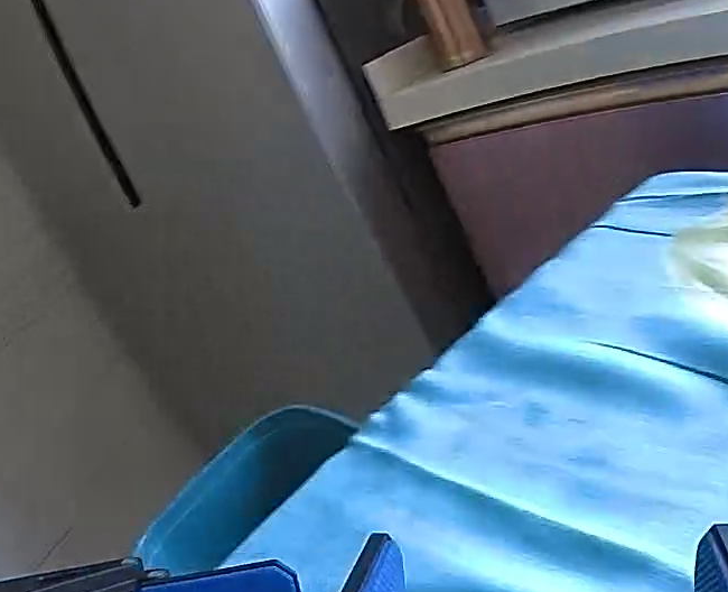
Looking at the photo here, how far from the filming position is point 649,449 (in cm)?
23.7

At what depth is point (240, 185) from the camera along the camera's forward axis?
894mm

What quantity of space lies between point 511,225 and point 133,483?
3.844 ft

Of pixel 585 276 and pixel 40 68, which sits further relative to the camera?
pixel 40 68

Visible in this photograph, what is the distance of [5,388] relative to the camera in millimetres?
1359

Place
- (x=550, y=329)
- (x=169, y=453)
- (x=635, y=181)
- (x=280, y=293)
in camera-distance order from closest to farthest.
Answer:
(x=550, y=329)
(x=635, y=181)
(x=280, y=293)
(x=169, y=453)

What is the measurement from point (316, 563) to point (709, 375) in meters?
0.183

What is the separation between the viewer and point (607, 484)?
0.232 metres

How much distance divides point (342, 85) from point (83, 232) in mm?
781

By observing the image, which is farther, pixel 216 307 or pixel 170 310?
pixel 170 310

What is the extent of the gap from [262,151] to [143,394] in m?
0.937

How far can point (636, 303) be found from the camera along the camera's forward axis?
0.322m

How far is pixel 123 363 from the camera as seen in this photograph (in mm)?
1553

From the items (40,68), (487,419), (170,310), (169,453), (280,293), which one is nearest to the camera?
(487,419)

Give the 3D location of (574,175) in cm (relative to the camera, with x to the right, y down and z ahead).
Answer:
(21.2, -12.7, 68.2)

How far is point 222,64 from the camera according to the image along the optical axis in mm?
783

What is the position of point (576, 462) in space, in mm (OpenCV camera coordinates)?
(81, 64, 250)

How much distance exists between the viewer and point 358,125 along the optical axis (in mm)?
788

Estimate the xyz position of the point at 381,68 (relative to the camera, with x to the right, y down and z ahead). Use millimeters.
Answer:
(10, -264, 778)

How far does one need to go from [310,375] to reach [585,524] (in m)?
0.868

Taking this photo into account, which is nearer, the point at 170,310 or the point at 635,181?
the point at 635,181

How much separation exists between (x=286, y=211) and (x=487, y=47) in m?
0.314

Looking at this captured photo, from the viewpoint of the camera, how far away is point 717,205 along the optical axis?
1.189ft
